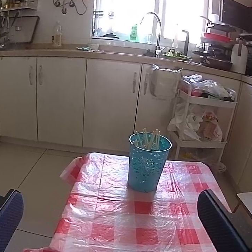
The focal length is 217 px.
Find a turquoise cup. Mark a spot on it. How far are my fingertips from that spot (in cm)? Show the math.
Where the fingertips would meet: pixel (108, 186), depth ≈ 13.1 cm
Turquoise cup: pixel (148, 164), depth ≈ 61.7 cm
Forward = object depth − fingertip depth = 61.7 − 13.1 = 48.6 cm
Right of the fingertips ≈ 11.5 cm
Down from the fingertips ≈ 6.3 cm
Total distance = √(forward² + right² + down²) = √(48.6² + 11.5² + 6.3²) = 50.3 cm
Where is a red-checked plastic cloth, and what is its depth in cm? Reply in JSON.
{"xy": [125, 232], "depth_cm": 49.8}
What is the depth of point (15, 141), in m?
1.708
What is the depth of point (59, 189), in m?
1.269
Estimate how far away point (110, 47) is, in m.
1.829
